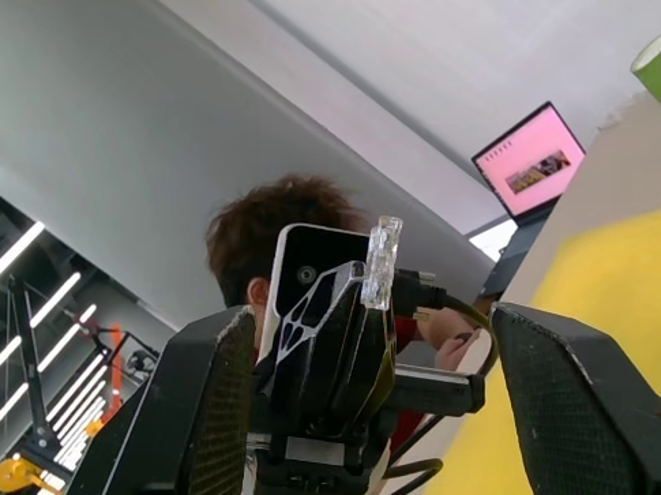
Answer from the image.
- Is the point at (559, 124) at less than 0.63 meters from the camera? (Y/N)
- N.
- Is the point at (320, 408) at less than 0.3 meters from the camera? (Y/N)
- Y.
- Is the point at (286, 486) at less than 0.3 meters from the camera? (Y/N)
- Y.
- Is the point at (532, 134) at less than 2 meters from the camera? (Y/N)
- Y.
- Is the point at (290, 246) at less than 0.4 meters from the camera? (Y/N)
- Y.
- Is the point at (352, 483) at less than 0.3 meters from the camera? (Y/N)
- Y.
